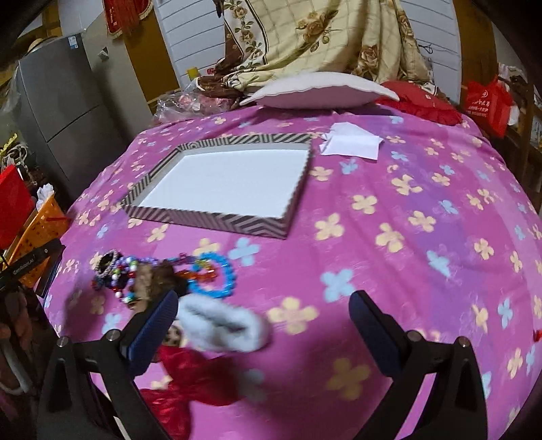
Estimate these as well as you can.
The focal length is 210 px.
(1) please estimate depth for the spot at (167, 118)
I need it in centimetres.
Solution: 80.0 cm
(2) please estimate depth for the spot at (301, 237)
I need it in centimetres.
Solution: 24.7 cm
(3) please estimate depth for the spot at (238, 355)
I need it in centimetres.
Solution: 16.9 cm
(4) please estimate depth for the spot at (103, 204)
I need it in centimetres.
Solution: 42.2 cm
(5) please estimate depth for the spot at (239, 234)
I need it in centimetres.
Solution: 27.2 cm
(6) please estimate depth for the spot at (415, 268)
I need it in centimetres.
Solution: 18.0 cm
